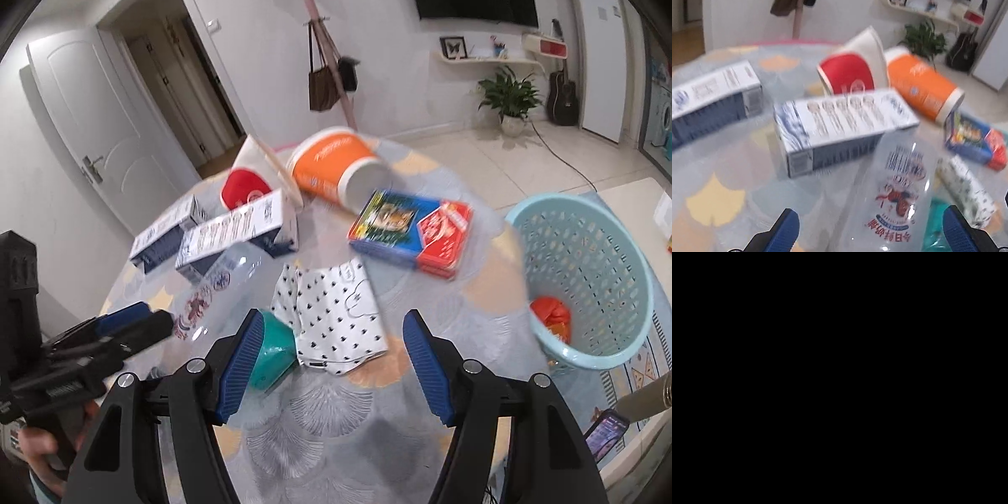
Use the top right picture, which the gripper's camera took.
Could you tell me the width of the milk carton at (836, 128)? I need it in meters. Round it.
Around 0.06 meters
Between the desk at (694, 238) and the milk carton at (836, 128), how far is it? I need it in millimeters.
Around 146 millimeters
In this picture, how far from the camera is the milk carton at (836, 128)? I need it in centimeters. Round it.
Around 17 centimeters
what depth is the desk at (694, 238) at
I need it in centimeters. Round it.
Around 11 centimeters
